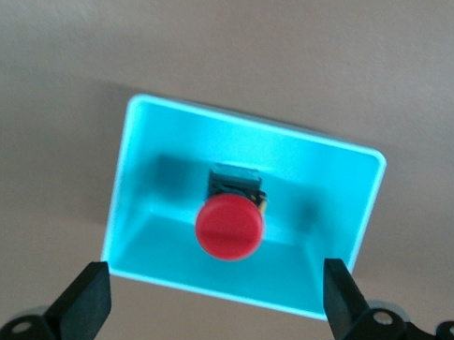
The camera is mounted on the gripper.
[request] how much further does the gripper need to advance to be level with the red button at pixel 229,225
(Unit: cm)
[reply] 3.2
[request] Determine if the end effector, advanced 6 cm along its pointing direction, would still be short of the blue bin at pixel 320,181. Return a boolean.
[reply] true
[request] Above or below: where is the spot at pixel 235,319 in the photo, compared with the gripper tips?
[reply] below
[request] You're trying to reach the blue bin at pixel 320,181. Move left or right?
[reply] right
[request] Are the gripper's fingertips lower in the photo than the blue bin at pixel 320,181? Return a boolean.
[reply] true
